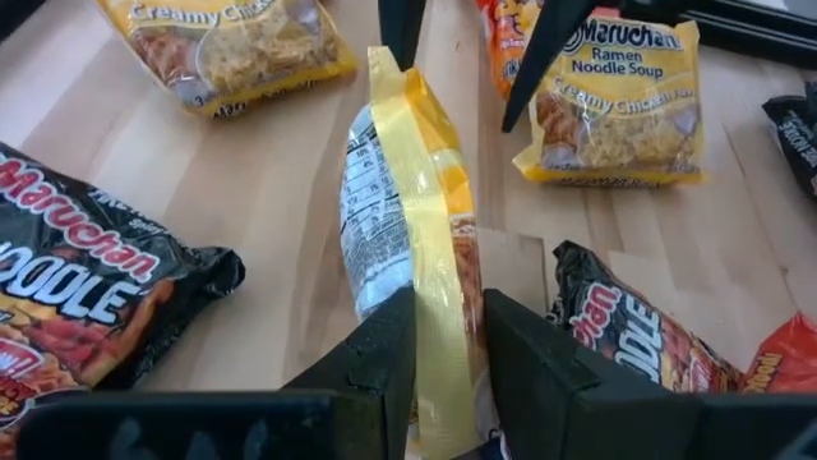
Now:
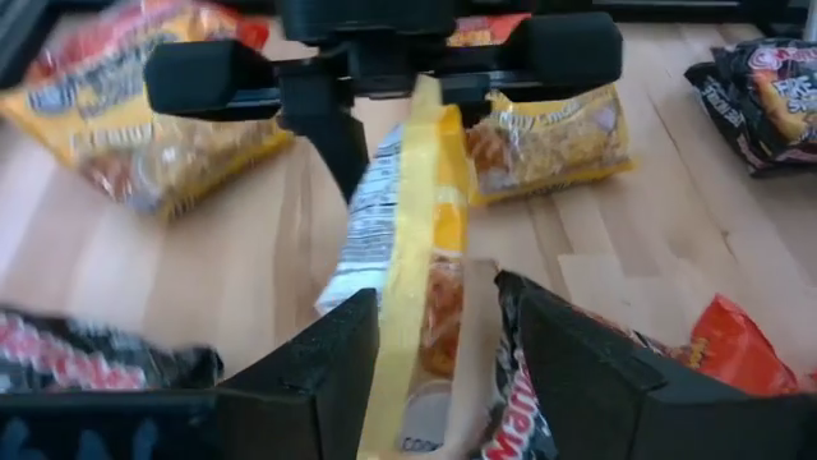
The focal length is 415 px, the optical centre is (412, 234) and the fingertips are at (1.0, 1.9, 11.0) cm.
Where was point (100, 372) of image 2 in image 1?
[113, 249]
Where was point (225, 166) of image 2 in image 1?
[282, 78]
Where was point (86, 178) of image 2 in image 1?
[138, 51]
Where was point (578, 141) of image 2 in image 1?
[653, 137]
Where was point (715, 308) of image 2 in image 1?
[795, 326]
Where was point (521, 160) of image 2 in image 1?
[591, 143]
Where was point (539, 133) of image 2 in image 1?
[615, 120]
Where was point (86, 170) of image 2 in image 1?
[141, 43]
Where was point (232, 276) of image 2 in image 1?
[267, 192]
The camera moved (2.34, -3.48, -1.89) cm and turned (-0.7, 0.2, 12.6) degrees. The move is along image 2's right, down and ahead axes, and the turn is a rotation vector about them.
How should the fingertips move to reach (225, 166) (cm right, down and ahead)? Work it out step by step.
Match in image 1: (282, 78)
Lens distortion: small
With the camera's turn undone = (282, 78) rotated by (0.7, -0.2, -12.6) degrees = (248, 105)
Parallax in y = 105 - 166 = -61 px
Pixels from centre = 105 - 234 = -129 px
Depth = (focal length * move down - pixels from centre * move ahead) / parallax = (415 * (-3.48) - (-129) * (-1.89)) / (-61) = (-1444.2 - 243.81) / (-61) = -1688.01 / (-61) = 27.7 cm
Right of the camera = (x - centre x) * depth / focal length = (225 - 412) * 27.7 / 415 = -12.5 cm
Down from the camera = (y - centre y) * depth / focal length = (166 - 234) * 27.7 / 415 = -4.5 cm
From the fingertips = (right, down, depth) - fingertips = (-12.5, -4.5, 27.7) - (1.0, 1.9, 11.0) = (-13.5, -6.4, 16.7) cm
Between the fingers? no
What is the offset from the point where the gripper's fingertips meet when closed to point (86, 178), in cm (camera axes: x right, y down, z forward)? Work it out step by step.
Match in image 1: (138, 51)
Lens distortion: small
With the camera's turn undone = (138, 51) rotated by (0.7, -0.2, -12.6) degrees = (101, 109)
Parallax in y = 109 - 178 = -69 px
Pixels from centre = 109 - 234 = -125 px
Depth = (focal length * move down - pixels from centre * move ahead) / parallax = (415 * (-3.48) - (-125) * (-1.89)) / (-69) = (-1444.2 - 236.25) / (-69) = -1680.45 / (-69) = 24.4 cm
Right of the camera: about -19.5 cm
Down from the camera: about -3.3 cm
From the fingertips = (right, down, depth) - fingertips = (-19.5, -3.3, 24.4) - (1.0, 1.9, 11.0) = (-20.5, -5.2, 13.4) cm
Between the fingers? no
